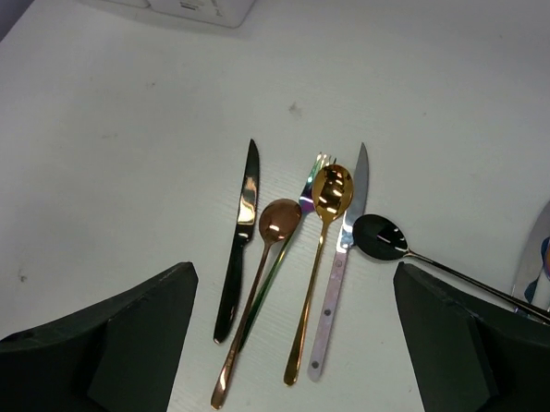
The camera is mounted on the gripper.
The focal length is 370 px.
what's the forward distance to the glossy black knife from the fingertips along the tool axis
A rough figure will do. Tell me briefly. Around 14cm forward.
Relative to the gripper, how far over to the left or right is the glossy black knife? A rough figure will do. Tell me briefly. Estimate: 5cm left.
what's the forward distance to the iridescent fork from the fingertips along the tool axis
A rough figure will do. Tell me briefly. Estimated 20cm.
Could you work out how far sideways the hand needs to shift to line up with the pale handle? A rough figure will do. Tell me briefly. 4cm right or so.
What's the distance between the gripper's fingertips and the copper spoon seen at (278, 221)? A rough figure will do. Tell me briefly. Something like 21cm.
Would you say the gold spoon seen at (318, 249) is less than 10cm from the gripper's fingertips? no
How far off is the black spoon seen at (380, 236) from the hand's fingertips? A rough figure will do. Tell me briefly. Roughly 20cm.
